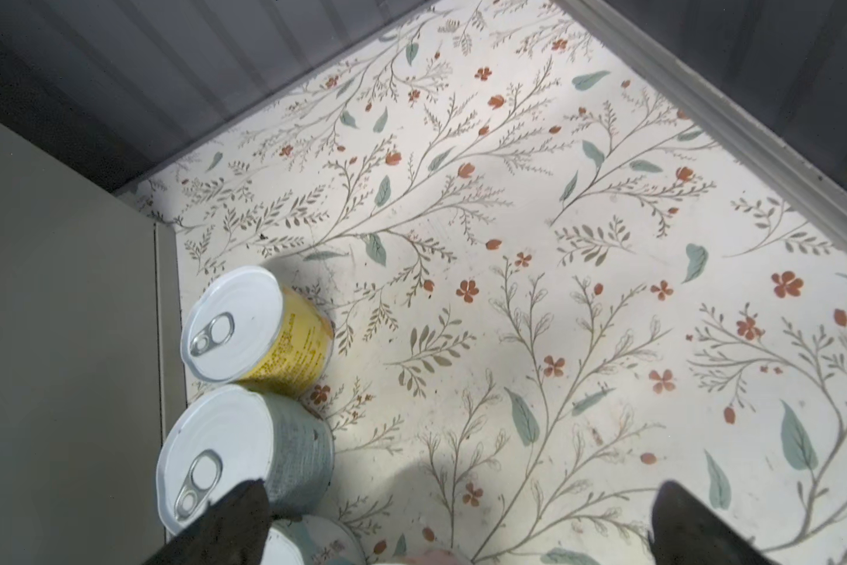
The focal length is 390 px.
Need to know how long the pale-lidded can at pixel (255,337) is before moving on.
Approximately 9.3cm.
